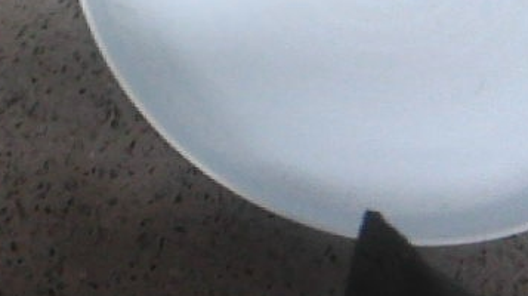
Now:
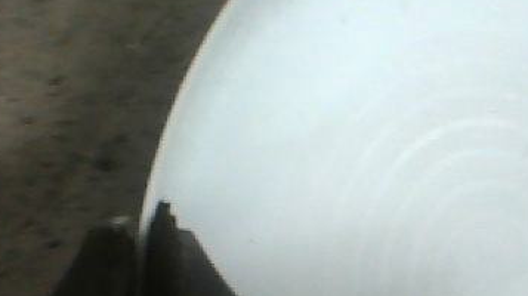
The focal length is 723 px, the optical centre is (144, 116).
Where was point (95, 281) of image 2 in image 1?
on the gripper
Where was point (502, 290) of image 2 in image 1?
out of view
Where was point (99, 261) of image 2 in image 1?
on the gripper
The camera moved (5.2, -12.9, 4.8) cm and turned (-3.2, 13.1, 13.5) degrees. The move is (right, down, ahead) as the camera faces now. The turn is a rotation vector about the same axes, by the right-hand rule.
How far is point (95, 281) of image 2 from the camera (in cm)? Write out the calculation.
In image 1: it moves with the camera, so can't triangulate
Estimated depth ≈ 10.0 cm
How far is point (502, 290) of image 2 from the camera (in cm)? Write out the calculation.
In image 1: out of view, so can't triangulate
Estimated depth ≈ 18.1 cm
